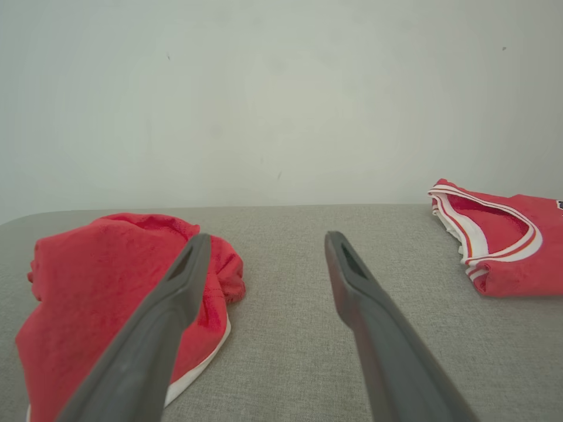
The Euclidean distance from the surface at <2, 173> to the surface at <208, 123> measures 62.6 cm.
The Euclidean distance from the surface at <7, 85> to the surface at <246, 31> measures 57.8 cm.
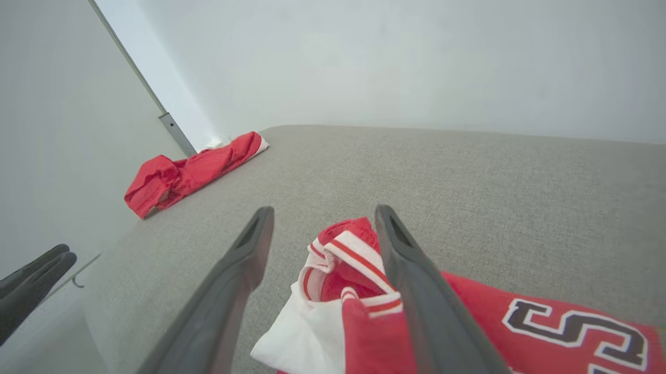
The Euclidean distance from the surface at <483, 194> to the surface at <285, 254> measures 20.9 cm.
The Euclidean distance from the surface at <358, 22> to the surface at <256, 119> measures 50.3 cm.
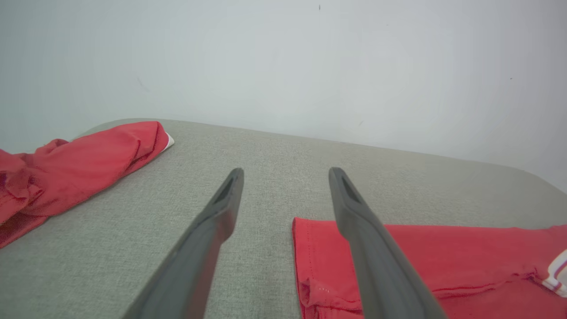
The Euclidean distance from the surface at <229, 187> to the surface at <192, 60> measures 51.9 cm.
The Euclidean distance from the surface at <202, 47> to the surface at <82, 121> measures 39.5 cm.
